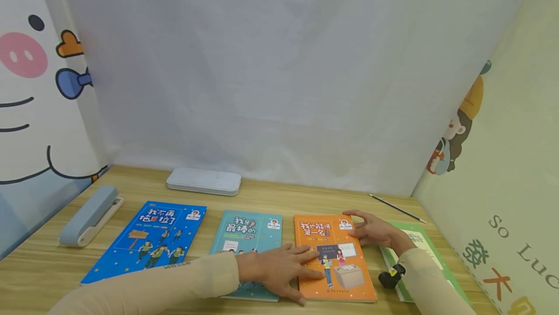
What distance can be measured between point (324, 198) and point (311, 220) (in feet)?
0.37

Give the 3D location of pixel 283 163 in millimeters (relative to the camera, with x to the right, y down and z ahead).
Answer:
(-1, 17, 718)

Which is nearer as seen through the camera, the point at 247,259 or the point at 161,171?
the point at 247,259

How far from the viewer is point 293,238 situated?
550mm

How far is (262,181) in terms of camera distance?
2.431 feet

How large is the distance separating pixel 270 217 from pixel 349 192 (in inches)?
12.14

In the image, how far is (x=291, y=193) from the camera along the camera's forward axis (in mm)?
702

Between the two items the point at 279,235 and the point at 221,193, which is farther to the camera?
the point at 221,193

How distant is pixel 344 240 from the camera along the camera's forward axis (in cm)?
55.5

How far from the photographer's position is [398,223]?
633mm

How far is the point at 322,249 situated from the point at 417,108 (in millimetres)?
501

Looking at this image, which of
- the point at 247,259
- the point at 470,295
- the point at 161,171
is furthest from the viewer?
the point at 161,171

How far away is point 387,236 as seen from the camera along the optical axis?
493mm

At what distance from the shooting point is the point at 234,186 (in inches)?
25.78

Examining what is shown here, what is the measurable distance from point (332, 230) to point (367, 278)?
0.451 feet

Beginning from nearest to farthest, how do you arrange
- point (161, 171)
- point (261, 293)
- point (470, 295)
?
point (261, 293), point (470, 295), point (161, 171)

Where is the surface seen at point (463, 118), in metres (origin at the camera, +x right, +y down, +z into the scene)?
(0.506, -0.124, 0.625)

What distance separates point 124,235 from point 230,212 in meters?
0.23

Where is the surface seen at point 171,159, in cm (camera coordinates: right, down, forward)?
(-33.9, 0.3, 67.6)

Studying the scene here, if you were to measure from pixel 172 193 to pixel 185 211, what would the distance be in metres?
0.10

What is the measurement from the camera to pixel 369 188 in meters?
0.77

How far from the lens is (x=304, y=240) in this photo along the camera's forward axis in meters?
0.55

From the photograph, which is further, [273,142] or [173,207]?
[273,142]
